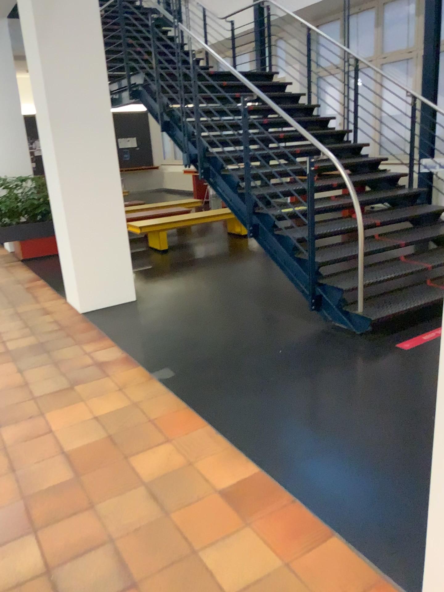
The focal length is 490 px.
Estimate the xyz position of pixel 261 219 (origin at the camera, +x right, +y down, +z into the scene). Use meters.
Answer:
(0.39, -0.67, 4.73)

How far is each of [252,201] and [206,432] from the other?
2.66 metres

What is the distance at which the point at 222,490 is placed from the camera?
7.32ft

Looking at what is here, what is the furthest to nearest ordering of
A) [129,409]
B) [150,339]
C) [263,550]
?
[150,339] > [129,409] > [263,550]

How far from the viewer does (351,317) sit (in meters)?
3.98

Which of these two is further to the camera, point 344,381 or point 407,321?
point 407,321

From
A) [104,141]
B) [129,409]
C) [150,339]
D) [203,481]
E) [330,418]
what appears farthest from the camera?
[104,141]

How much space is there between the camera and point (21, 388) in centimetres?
334

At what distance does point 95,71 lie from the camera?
4395 mm

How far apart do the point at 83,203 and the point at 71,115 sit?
2.59 ft

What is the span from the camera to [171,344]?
3.91 metres

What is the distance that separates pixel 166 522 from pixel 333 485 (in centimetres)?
75

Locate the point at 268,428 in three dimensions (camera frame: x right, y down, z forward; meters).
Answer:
(0.26, 0.76, 2.69)

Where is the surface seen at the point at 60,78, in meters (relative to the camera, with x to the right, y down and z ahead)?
(-1.44, -1.88, 4.38)

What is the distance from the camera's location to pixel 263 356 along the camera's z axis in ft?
11.7

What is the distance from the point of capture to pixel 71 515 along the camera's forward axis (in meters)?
2.12

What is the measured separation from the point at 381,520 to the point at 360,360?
1555mm

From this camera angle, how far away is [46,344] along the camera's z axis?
4.08m

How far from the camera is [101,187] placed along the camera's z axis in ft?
15.4

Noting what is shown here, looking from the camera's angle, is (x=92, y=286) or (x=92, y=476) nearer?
(x=92, y=476)

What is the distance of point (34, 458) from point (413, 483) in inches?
73.5

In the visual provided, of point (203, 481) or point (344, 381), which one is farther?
point (344, 381)

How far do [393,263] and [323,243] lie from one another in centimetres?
64
